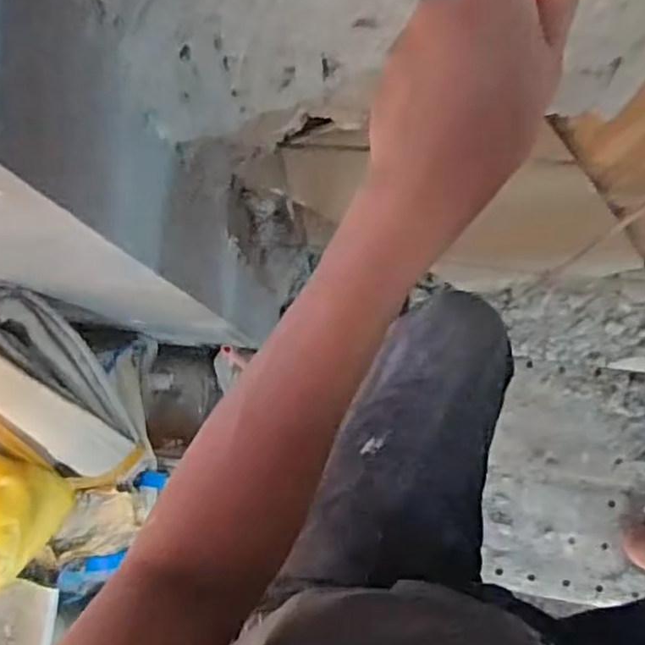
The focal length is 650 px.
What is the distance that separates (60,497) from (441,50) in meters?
1.185

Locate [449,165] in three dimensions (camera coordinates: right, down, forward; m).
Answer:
(0.052, -0.065, 0.304)

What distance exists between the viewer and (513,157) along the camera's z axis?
1.018 feet

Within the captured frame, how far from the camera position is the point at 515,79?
303 millimetres

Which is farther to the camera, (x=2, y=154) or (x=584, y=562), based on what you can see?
(x=584, y=562)

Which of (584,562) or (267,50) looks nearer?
(267,50)

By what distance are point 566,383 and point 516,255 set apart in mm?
561

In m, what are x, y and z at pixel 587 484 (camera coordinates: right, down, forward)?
(0.399, 0.257, 1.043)

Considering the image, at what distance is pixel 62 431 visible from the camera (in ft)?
4.006

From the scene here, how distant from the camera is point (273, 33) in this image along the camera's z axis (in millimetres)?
658

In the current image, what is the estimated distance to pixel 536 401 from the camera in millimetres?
1050

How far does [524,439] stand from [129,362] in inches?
33.11

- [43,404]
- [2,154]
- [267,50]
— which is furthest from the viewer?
[43,404]

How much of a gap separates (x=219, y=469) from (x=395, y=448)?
309mm

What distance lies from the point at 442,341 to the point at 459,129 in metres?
0.358

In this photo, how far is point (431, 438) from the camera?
0.592 metres

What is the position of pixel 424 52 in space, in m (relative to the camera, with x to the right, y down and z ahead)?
(0.042, -0.117, 0.316)

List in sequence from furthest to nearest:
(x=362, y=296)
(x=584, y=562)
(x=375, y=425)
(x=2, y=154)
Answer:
1. (x=584, y=562)
2. (x=375, y=425)
3. (x=2, y=154)
4. (x=362, y=296)

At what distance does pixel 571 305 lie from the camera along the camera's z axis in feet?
6.122

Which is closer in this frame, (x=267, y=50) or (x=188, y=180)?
(x=267, y=50)

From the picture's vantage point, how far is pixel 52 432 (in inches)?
47.38

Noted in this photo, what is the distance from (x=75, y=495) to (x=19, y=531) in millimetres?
147

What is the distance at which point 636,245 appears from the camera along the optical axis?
73.09 inches
